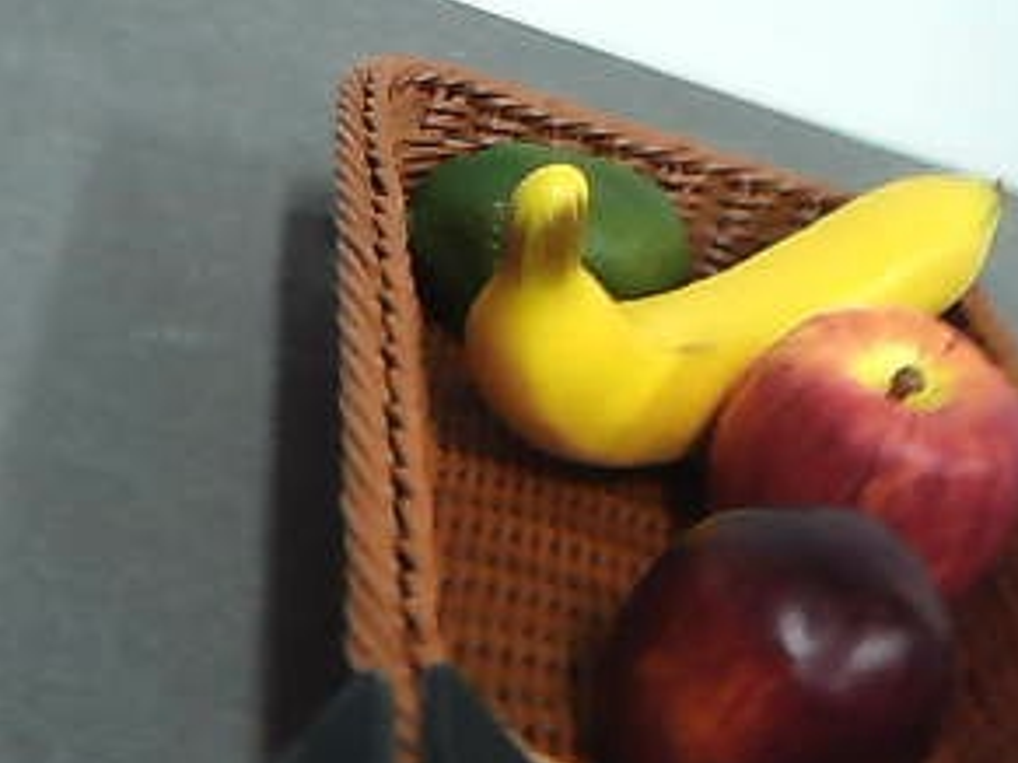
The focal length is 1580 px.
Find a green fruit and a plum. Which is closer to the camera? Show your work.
Green fruit: at (470, 225), depth ~ 41.2 cm
Plum: at (774, 673), depth ~ 27.8 cm
Depths: 27.8 < 41.2
Answer: plum
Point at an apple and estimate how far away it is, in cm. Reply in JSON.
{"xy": [879, 449], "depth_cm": 34.0}
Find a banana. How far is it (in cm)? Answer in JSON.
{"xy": [680, 337], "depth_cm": 38.6}
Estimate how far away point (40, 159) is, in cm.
46.1
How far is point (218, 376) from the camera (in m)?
0.40
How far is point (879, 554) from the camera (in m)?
0.29
